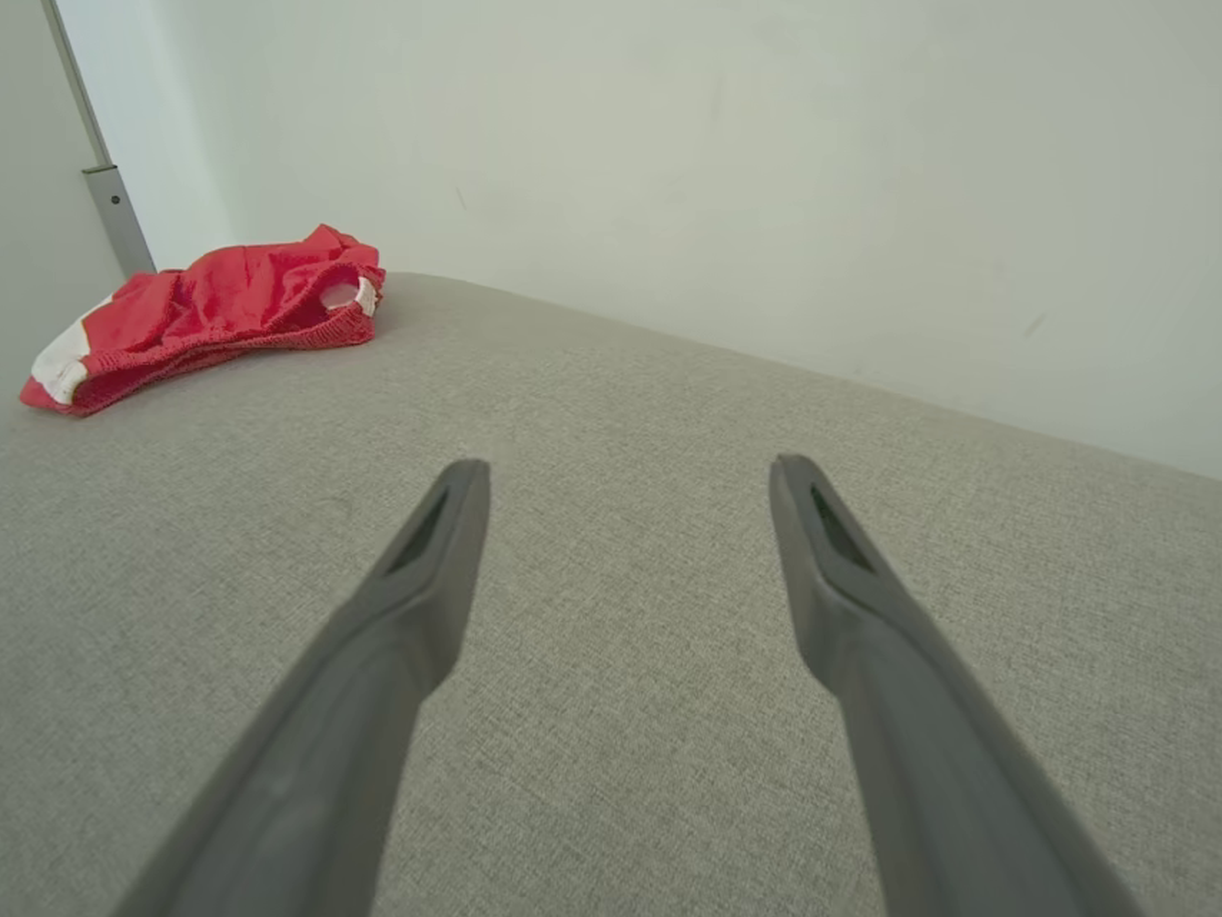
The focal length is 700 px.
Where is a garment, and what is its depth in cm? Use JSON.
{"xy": [208, 312], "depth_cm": 45.9}
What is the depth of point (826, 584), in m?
0.086
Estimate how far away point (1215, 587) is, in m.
0.254
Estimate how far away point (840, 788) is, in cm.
19.1
